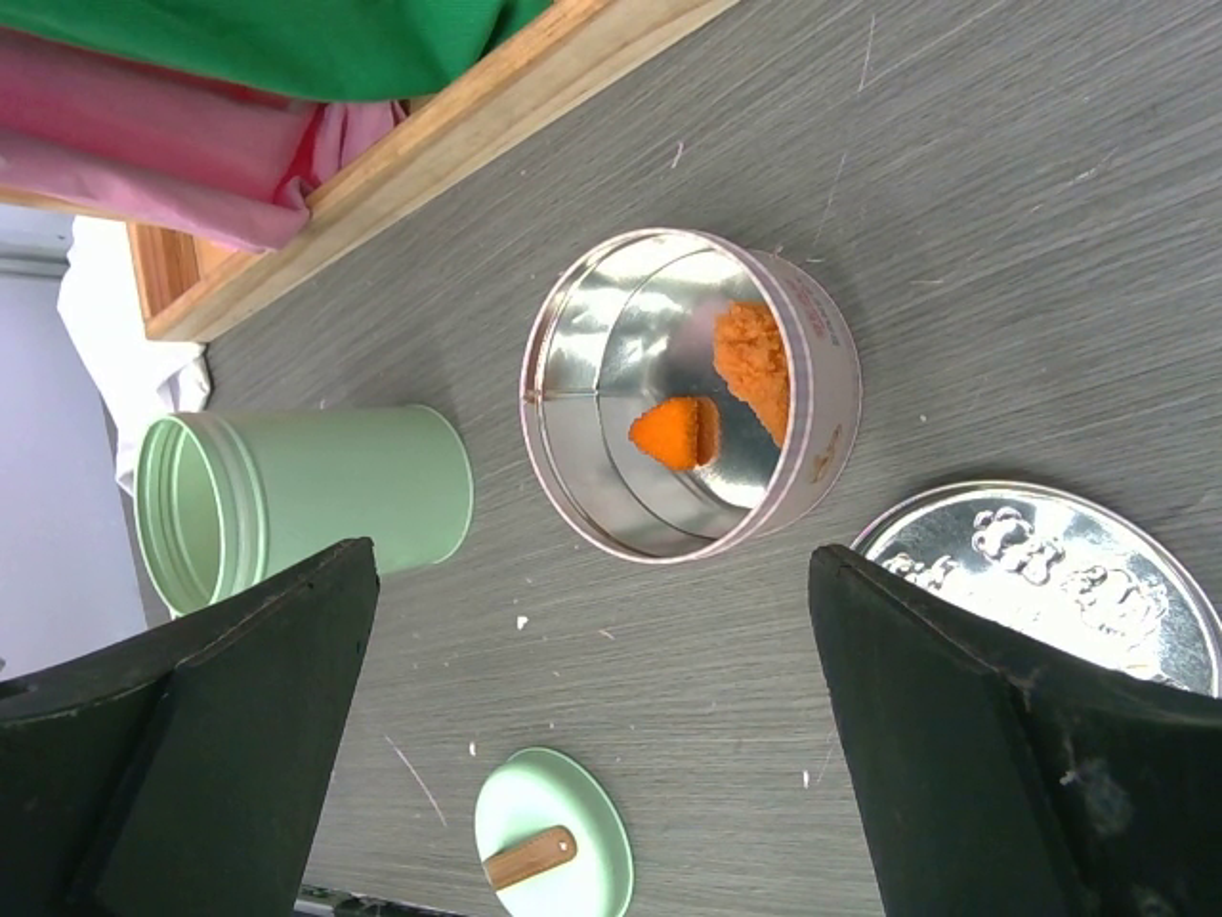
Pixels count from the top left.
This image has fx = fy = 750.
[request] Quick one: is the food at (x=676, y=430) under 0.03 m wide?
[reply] No.
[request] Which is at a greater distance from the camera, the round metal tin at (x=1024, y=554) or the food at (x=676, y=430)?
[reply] The food.
